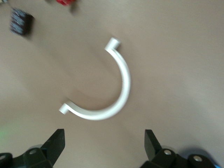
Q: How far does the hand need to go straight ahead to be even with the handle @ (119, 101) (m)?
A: Looks like 0.107 m.
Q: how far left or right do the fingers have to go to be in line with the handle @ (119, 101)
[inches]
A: That's 0.9 in to the right.
